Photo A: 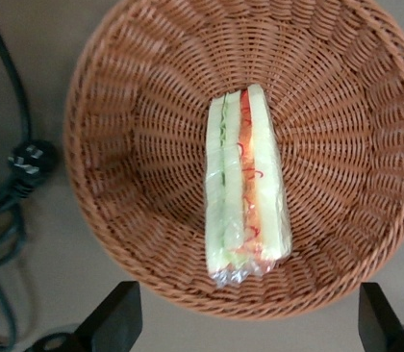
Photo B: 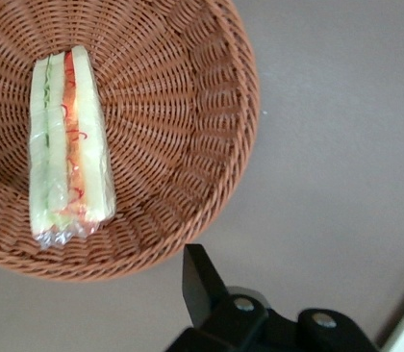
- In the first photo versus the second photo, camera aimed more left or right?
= left
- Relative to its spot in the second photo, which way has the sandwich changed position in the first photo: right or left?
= right
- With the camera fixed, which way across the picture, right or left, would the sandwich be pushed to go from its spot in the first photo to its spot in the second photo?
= left
